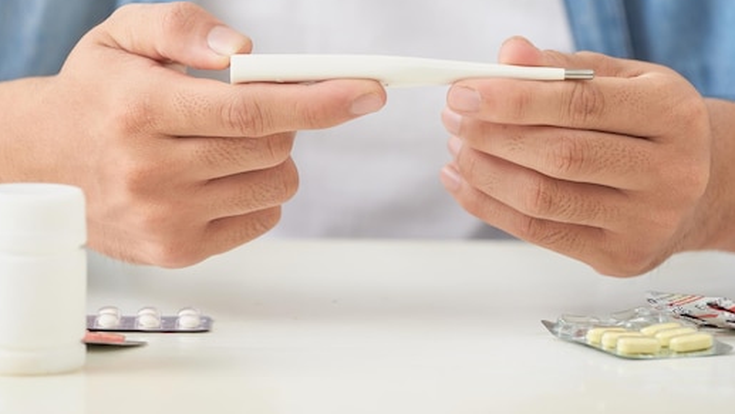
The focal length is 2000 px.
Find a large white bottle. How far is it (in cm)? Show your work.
Position in the image: (29, 279)
Endpoints: (27, 373), (30, 184)
Span in pixels = sqrt((30 - 27)^2 + (373 - 184)^2) = 189 px
Actual span: about 6.5 cm
Distance = focal length * actual span / span in pixels = 2000 * 6.5 / 189 = 68.8 cm
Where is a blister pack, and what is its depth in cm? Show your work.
Position in the image: (637, 335)
Endpoints: (543, 325), (730, 346)
Span in pixels = sqrt((730 - 543)^2 + (346 - 325)^2) = 188 px
Actual span: about 7.0 cm
Distance = focal length * actual span / span in pixels = 2000 * 7.0 / 188 = 74.5 cm
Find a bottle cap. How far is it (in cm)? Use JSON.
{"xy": [29, 216], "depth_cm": 67.6}
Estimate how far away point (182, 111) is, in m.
0.763
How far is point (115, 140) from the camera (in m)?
0.789
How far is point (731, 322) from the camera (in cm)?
78.6
